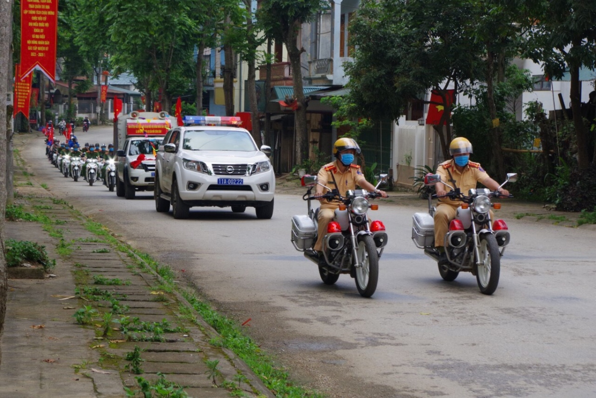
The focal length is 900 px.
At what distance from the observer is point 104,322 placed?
6508mm

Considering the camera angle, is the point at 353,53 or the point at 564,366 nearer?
the point at 564,366

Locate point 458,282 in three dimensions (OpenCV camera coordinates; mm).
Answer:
(1801, 935, 10094)

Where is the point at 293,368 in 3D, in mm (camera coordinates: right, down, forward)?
(-33, 1176, 6227)

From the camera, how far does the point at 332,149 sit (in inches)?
1534

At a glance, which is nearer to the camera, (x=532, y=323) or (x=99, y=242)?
(x=532, y=323)

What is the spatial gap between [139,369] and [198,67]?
36939 mm

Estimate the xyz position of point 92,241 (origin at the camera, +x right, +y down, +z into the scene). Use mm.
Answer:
(-2798, 577, 12203)

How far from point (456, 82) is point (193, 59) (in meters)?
36.8

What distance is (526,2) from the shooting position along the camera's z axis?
1770 cm

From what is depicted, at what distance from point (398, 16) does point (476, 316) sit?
17.2m

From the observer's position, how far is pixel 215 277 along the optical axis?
10.4 m

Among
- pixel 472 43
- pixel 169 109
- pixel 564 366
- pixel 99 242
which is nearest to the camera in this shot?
pixel 564 366

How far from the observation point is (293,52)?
33.0 m

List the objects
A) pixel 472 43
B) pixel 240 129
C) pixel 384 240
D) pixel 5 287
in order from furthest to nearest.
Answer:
pixel 472 43
pixel 240 129
pixel 384 240
pixel 5 287

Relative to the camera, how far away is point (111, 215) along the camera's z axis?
1828 centimetres

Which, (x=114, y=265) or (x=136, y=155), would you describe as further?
(x=136, y=155)

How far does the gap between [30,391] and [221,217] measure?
44.2 ft

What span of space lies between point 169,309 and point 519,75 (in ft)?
67.4

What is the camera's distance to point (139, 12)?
35.4 meters

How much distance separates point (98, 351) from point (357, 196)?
3920mm

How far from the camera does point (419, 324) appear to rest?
25.3ft

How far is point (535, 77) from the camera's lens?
2658cm
